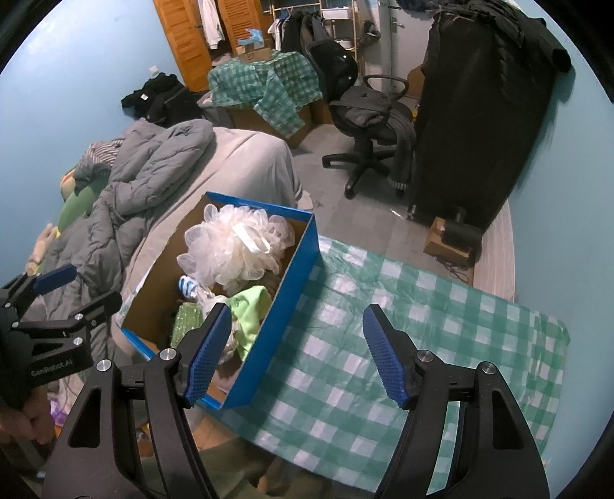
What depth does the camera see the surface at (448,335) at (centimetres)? 32.0
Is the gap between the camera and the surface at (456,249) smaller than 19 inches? no
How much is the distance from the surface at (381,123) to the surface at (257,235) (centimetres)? 93.2
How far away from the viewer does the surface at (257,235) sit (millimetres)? 345
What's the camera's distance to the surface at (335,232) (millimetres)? 1328
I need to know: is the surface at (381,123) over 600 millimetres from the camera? yes
